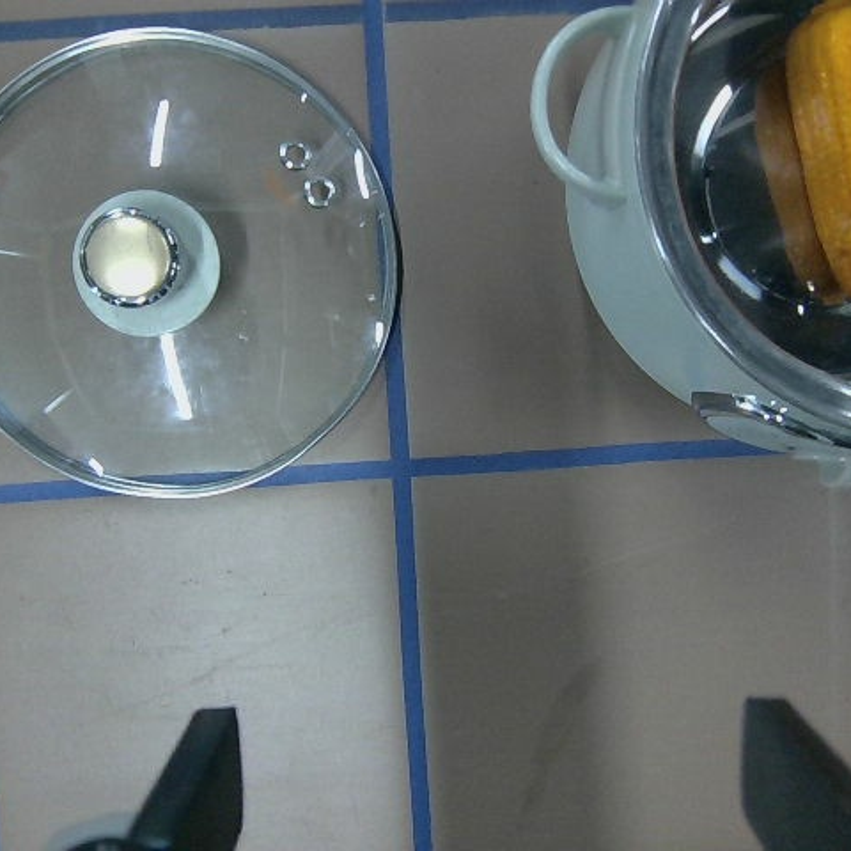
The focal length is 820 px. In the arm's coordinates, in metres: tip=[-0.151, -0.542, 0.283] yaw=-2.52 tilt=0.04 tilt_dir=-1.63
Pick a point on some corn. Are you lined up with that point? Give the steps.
Corn: pixel (848, 87)
Where the gripper would land: (431, 495)
Error right in the image ~ 0.176 m
Error up in the image ~ 0.187 m
Image right, in the arm's axes = (cos(yaw), sin(yaw)) = (cos(-2.52), sin(-2.52)) = (-0.813, -0.582)
Image up, in the arm's axes = (-sin(yaw), cos(yaw)) = (0.582, -0.813)
Move = error right * image right + error up * image up = 0.176 * (-0.813, -0.582) + 0.187 * (0.582, -0.813) = (-0.034, -0.254) m
Target = tip + move = (-0.151, -0.542) + (-0.034, -0.254) = (-0.185, -0.796) m
Distance to move = sqrt((-0.034)**2 + (-0.254)**2) = 0.256 m
Lined up (within 0.02 m)? 0.256 >= 0.02, so no
